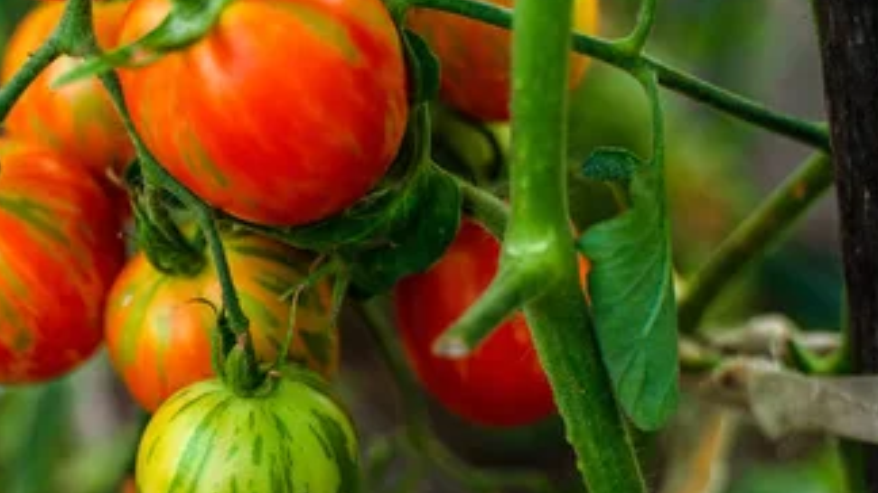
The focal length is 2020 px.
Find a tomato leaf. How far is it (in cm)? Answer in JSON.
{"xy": [638, 302], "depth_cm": 34.3}
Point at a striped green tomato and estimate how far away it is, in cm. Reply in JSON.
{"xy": [247, 486], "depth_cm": 36.5}
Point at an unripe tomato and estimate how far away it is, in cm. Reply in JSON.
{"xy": [275, 88], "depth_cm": 33.6}
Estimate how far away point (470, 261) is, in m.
0.396
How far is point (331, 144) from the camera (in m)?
0.341
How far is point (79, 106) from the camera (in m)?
0.423
